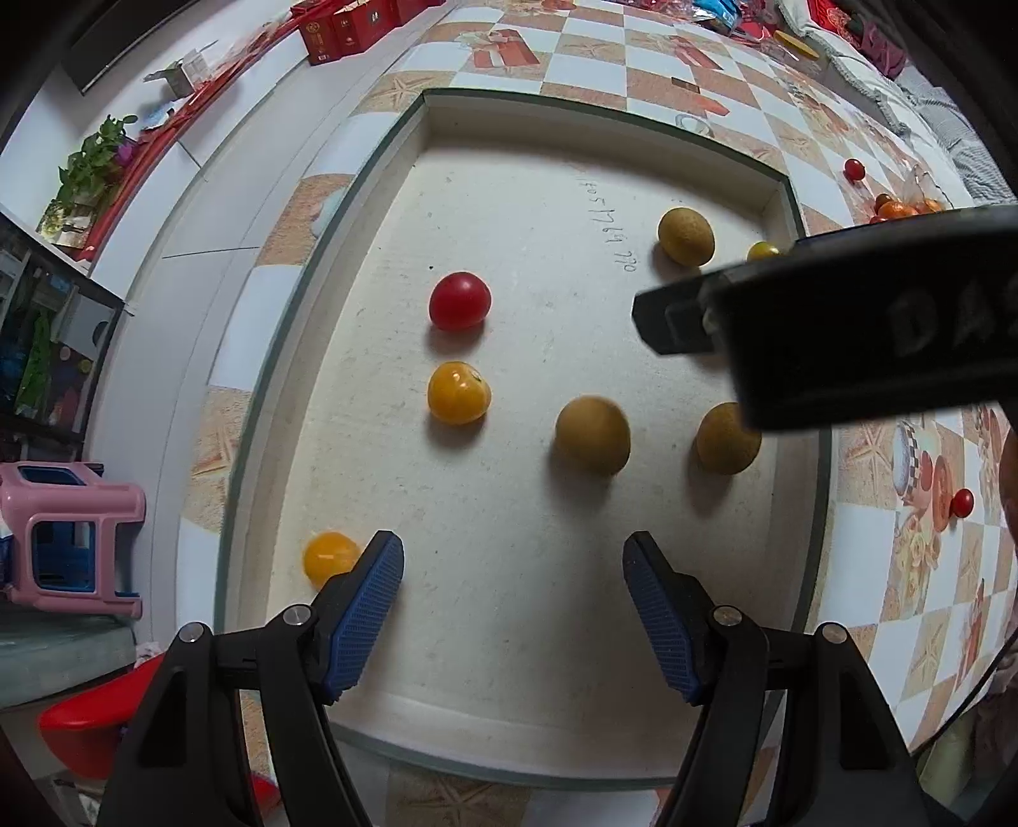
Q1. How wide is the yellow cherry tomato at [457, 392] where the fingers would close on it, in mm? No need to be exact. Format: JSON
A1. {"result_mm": 22}

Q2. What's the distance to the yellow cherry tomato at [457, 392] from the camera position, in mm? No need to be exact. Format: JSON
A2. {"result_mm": 130}

